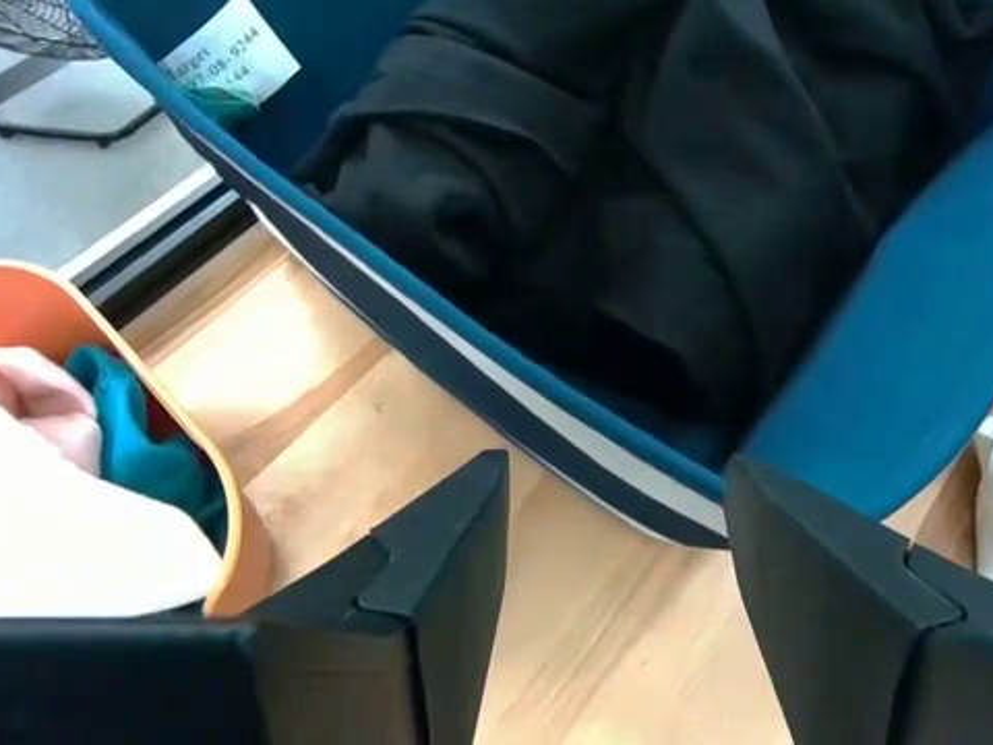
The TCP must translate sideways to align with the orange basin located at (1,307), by 0.201 m left.
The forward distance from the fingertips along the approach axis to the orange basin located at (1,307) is 0.123 m.
